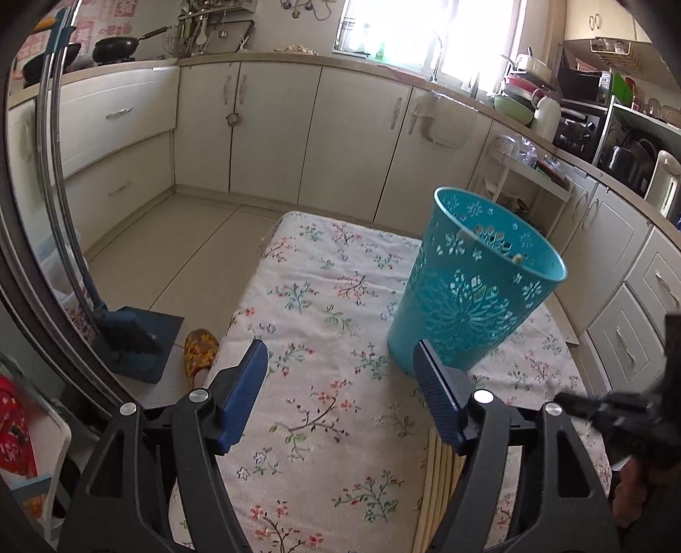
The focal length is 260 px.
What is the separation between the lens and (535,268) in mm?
195

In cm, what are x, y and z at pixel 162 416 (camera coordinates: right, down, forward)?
(-5.9, 4.7, 6.4)

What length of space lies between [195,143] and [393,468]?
4.623 ft

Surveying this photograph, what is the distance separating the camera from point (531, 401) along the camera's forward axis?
225 mm

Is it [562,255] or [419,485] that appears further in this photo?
[562,255]

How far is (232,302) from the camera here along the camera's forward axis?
2.631ft

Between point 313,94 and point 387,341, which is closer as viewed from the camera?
point 387,341

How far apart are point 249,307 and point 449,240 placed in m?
0.199

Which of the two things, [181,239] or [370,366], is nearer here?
[370,366]

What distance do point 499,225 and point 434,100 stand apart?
808 mm

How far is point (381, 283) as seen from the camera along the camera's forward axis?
0.338 metres

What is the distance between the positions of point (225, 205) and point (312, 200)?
466mm

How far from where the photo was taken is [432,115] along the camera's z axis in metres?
0.782

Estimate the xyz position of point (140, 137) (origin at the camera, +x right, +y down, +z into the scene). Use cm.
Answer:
(-86.3, -60.6, 76.9)

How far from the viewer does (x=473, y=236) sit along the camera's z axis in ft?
0.463

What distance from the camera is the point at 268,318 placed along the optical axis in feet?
0.833

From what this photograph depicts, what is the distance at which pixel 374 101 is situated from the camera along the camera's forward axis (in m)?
0.867

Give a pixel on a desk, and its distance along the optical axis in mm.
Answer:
(323, 425), 185 mm

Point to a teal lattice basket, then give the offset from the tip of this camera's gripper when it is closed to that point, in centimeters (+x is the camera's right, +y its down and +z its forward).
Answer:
(473, 289), offset (8.8, -2.6, 2.6)
